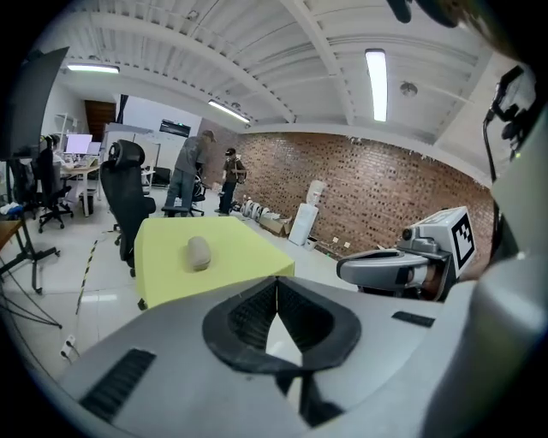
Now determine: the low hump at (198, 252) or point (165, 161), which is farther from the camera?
Point (165, 161)
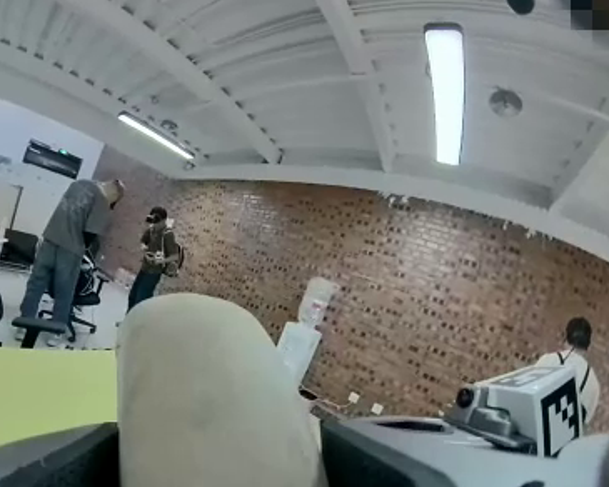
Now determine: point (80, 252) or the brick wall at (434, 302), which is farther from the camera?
The brick wall at (434, 302)
